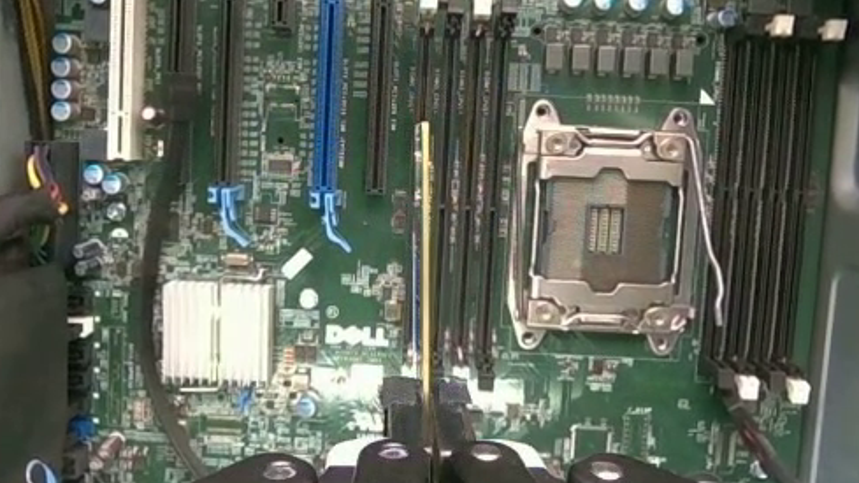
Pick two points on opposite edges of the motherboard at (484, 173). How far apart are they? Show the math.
Actual span ≈ 30.5 cm
Opposite edges: (84, 182), (826, 167)
Span in the image = √((826 - 84)² + (182 - 167)²) = 742 px
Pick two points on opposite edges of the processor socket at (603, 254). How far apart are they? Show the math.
Actual span ≈ 8.3 cm
Opposite edges: (600, 330), (609, 129)
Span in the image = √((609 - 600)² + (330 - 129)²) = 201 px
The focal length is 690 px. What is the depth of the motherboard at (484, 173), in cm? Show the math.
Depth = focal length · actual span / span in the image = 690 · 30.5 / 742 = 28.4 cm
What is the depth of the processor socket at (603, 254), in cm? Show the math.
Depth = focal length · actual span / span in the image = 690 · 8.3 / 201 = 28.5 cm
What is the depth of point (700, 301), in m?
0.287
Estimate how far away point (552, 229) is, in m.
0.284
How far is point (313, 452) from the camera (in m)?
0.295
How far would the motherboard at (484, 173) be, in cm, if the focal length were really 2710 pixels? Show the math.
Depth = focal length · actual span / span in the image = 2710 · 30.5 / 742 = 111.4 cm
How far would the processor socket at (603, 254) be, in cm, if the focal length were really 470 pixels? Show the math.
Depth = focal length · actual span / span in the image = 470 · 8.3 / 201 = 19.4 cm
